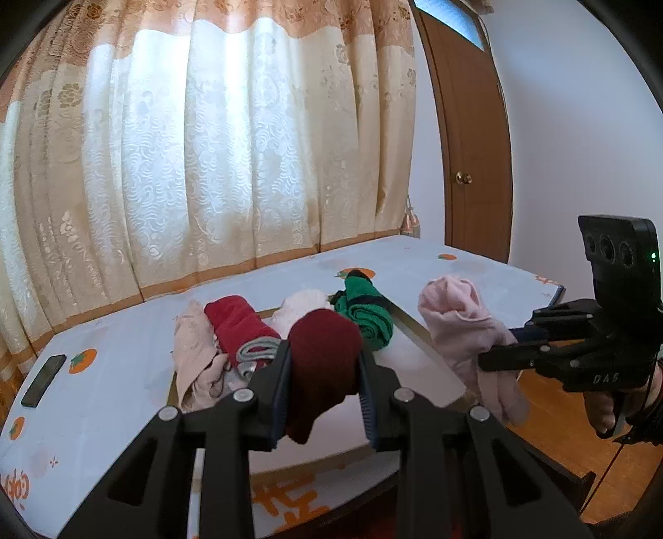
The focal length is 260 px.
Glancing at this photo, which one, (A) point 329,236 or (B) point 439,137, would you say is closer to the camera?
(A) point 329,236

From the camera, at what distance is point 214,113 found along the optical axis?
448 millimetres

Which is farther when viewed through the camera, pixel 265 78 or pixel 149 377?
pixel 265 78

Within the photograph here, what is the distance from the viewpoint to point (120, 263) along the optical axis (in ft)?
1.502

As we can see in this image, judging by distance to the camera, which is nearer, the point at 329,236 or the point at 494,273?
the point at 494,273

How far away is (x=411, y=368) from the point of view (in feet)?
0.892

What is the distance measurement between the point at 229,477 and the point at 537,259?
1979 mm

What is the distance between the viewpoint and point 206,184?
1.650 feet

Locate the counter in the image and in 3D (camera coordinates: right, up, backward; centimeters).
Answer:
(124, 373), at (-30.7, -13.8, -28.2)

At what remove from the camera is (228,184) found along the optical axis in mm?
540

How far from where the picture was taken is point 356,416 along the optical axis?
0.221m

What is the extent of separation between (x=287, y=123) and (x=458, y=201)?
0.882 meters

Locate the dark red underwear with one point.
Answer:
(321, 365)

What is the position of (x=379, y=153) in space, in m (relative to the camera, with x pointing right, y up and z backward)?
(0.166, 0.395, -0.679)

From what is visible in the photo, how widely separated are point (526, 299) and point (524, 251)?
1.511m

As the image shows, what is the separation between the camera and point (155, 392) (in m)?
0.254

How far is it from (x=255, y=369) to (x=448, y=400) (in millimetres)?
197

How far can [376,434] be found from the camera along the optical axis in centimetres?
6.5

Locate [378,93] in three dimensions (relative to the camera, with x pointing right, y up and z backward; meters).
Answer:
(0.167, 0.579, -0.598)
